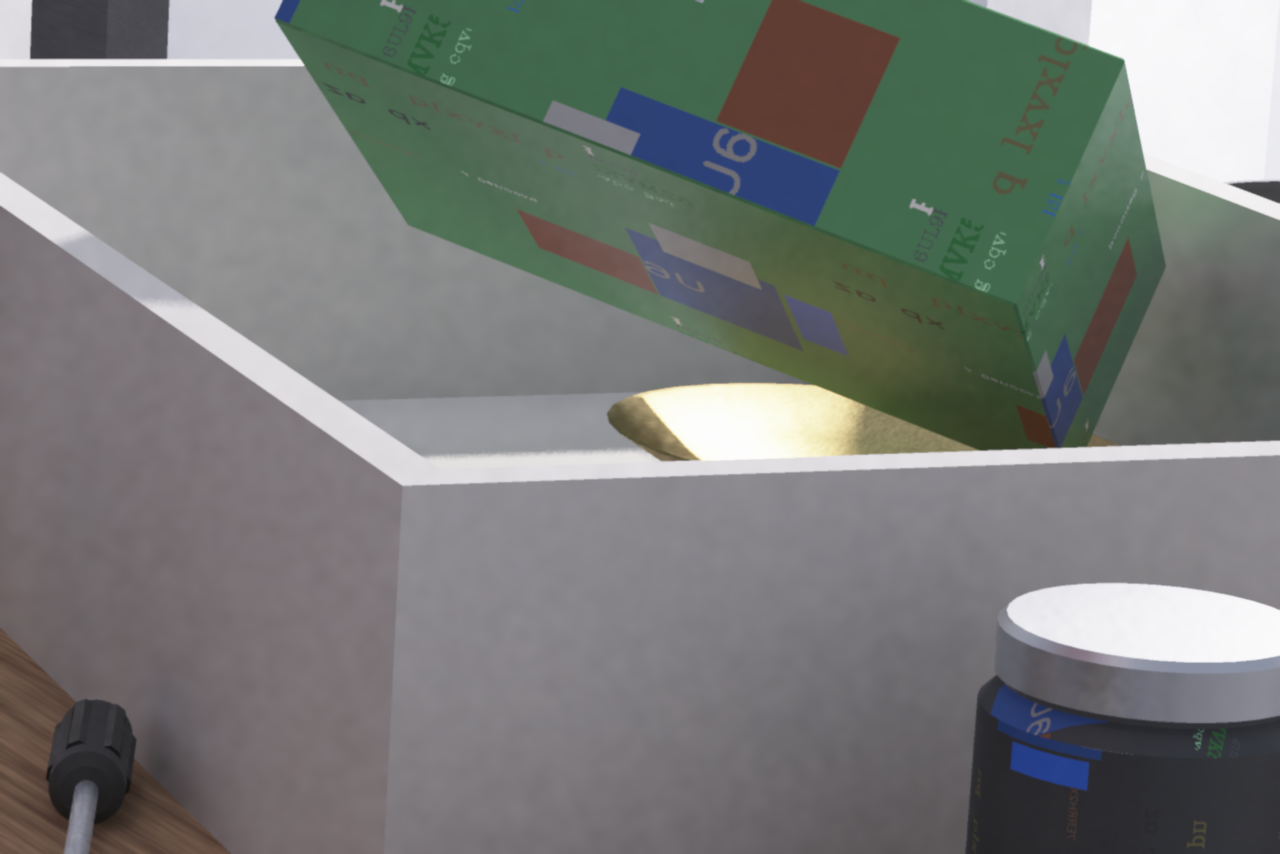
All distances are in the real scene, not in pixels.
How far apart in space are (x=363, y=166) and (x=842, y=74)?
352mm

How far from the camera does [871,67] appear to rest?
1431 mm

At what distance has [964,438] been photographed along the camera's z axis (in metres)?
1.586

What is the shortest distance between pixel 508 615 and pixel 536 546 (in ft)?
0.056

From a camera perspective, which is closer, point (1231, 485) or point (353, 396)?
point (1231, 485)

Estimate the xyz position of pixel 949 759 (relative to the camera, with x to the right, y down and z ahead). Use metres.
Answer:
(0.073, 0.079, 1.210)

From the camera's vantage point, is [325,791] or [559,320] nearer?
[325,791]

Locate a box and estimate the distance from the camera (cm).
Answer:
[782, 183], 142.6 cm

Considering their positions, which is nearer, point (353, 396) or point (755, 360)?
point (755, 360)

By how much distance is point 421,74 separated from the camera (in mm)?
1452

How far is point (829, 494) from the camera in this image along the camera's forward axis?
3.876 ft

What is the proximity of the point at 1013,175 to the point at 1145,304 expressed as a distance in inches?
7.33

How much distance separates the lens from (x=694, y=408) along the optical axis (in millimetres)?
1616

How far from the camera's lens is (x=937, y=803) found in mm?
1211

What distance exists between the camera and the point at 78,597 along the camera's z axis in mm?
1384

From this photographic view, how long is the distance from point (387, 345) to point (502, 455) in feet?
0.294

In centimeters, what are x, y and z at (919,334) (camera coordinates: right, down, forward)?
(8.1, -2.7, 148.4)

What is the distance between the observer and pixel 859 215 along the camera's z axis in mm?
1420
